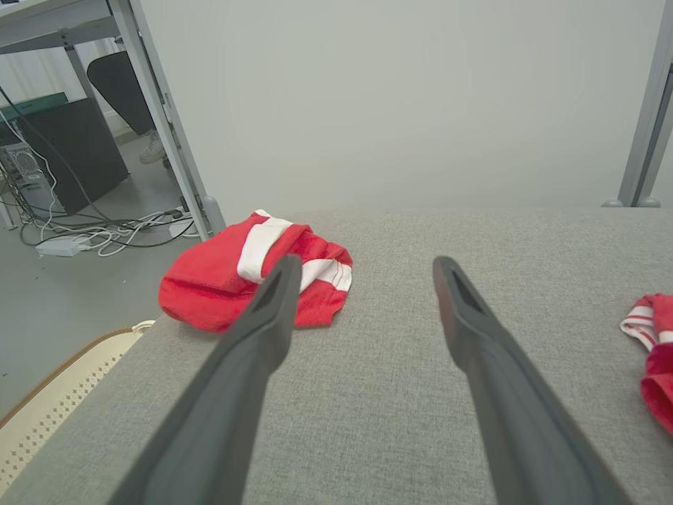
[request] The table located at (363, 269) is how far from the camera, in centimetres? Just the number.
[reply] 34.4
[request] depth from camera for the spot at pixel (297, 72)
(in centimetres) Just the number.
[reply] 68.5
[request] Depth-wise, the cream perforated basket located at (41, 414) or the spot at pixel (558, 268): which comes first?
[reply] spot at pixel (558, 268)
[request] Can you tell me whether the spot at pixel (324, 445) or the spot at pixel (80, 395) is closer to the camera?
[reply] spot at pixel (324, 445)
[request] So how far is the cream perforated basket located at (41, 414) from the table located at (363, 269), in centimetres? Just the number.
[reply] 60.3
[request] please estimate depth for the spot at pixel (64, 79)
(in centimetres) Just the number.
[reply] 259.2
